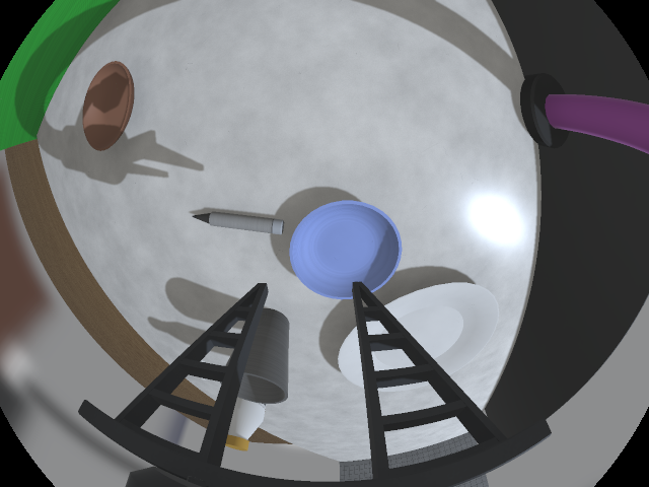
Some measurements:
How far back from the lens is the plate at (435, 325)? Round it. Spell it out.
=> twenty-eight centimetres
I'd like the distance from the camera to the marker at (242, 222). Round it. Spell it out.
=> twenty centimetres
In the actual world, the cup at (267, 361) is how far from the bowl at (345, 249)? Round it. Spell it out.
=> fourteen centimetres
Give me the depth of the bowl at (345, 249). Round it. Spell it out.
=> twenty-two centimetres
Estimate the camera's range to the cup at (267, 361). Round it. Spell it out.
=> nineteen centimetres
